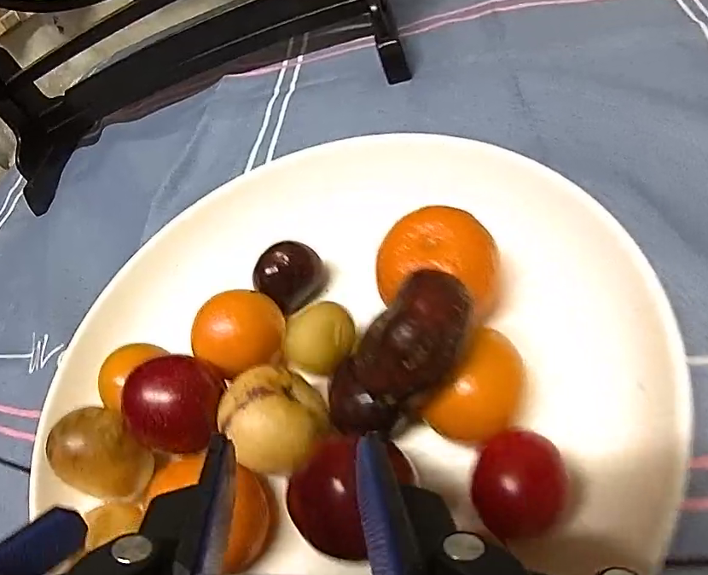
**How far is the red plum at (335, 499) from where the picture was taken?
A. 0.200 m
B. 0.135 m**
B

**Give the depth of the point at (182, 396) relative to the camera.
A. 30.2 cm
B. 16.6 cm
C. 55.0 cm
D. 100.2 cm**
B

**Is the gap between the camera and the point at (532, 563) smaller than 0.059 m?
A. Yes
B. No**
B

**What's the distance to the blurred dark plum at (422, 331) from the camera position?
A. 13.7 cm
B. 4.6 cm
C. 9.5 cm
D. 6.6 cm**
A

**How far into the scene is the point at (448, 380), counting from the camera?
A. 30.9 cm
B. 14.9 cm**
B

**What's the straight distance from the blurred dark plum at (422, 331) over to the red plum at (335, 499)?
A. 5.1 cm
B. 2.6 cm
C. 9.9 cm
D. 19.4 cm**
A

